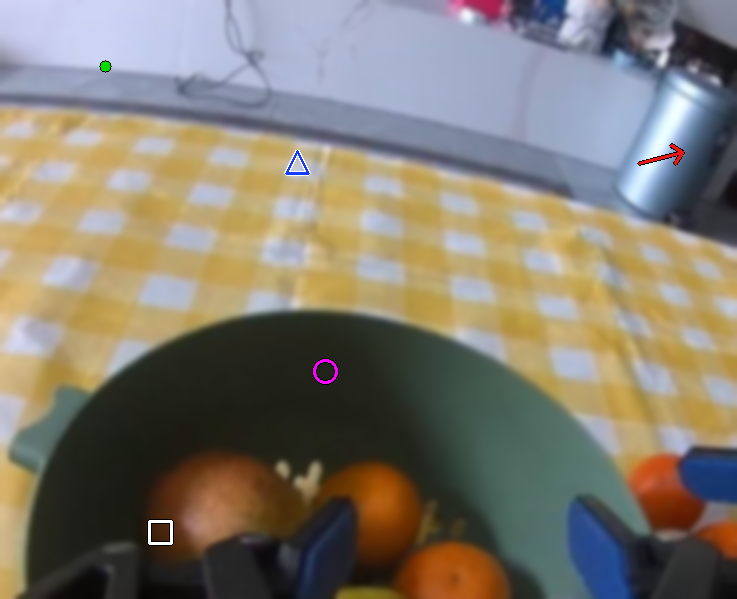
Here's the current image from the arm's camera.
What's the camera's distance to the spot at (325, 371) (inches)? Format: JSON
{"answer_in": 9.7}
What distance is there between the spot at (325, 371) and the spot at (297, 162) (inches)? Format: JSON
{"answer_in": 11.4}
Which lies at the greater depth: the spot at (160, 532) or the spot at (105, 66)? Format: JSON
{"answer": "spot at (105, 66)"}
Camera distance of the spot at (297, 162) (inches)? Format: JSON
{"answer_in": 19.6}
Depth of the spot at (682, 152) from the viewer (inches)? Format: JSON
{"answer_in": 58.2}
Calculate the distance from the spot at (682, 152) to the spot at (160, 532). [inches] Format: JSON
{"answer_in": 64.4}
